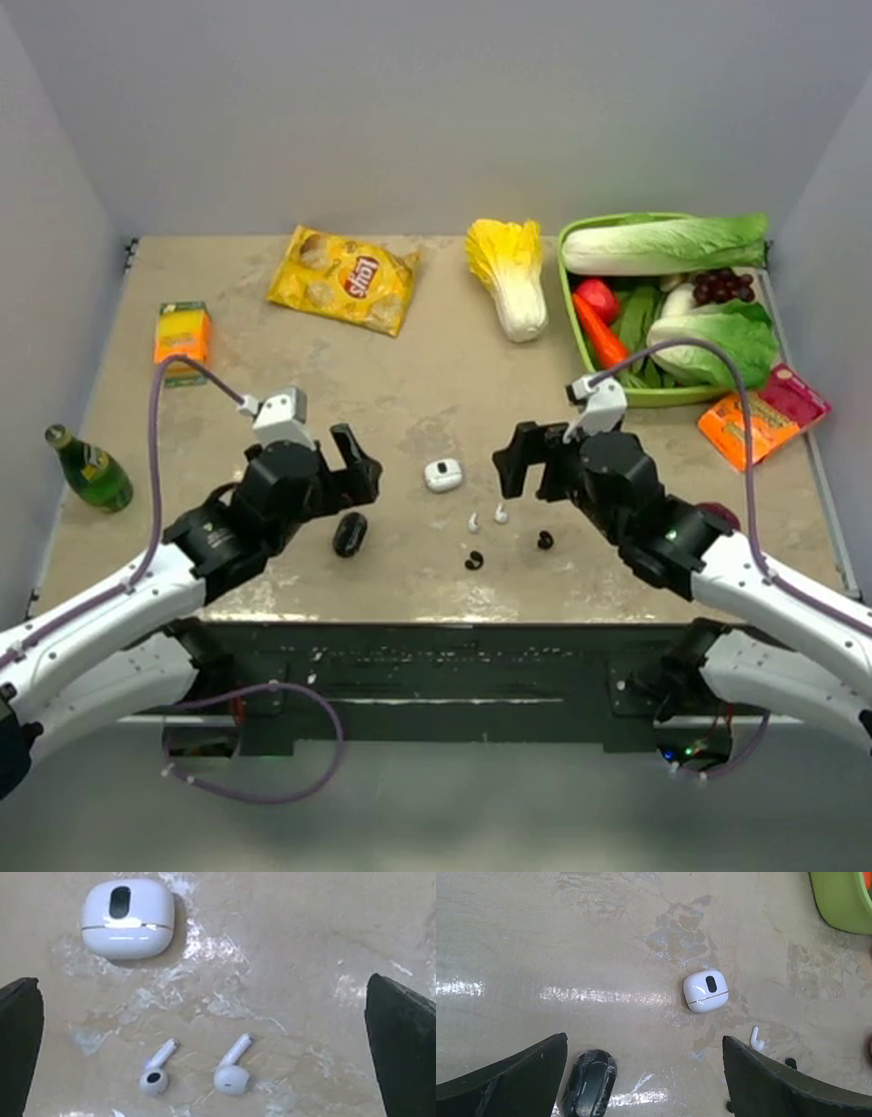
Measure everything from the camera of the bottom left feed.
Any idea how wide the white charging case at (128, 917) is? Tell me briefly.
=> Maybe 5.4 centimetres.
